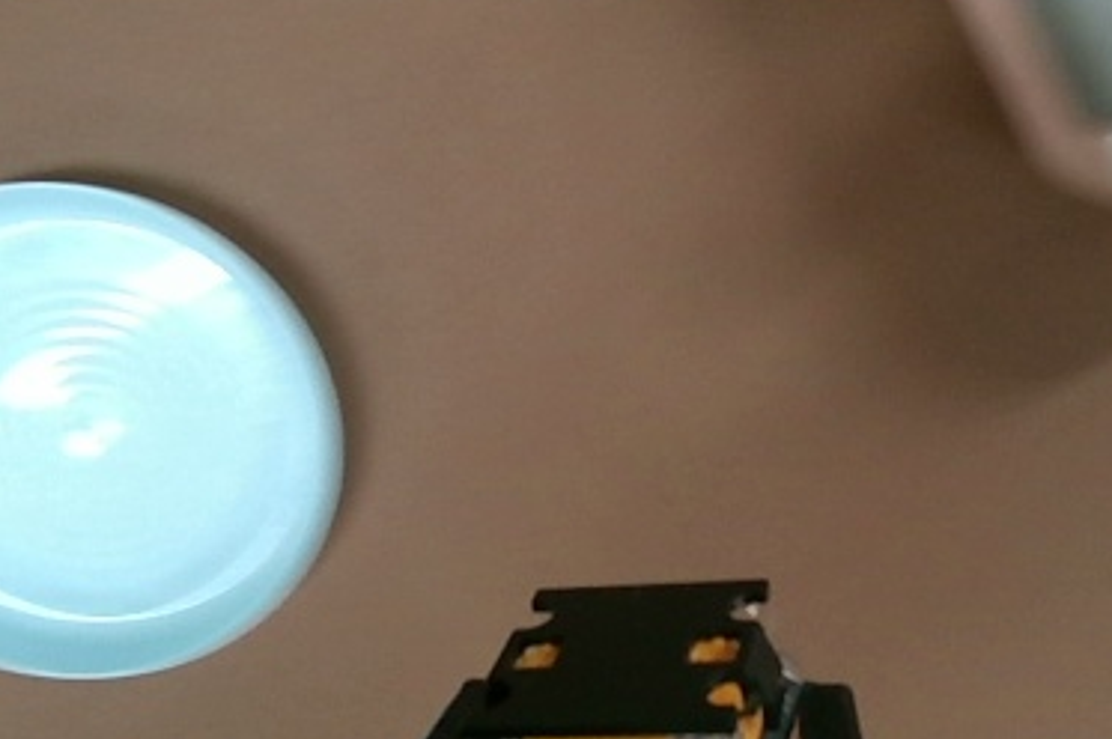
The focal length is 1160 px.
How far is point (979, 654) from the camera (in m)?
0.498
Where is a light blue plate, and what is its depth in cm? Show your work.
Pixel: (61, 424)
Opposite edges: (59, 183), (59, 674)
Size in the image = 674 - 183 = 491 px
Physical size ≈ 18.4 cm
Depth = focal length · physical size / size in the image = 1160 · 18.4 / 491 = 43.5 cm
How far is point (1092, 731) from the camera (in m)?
0.513
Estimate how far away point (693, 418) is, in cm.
45.9
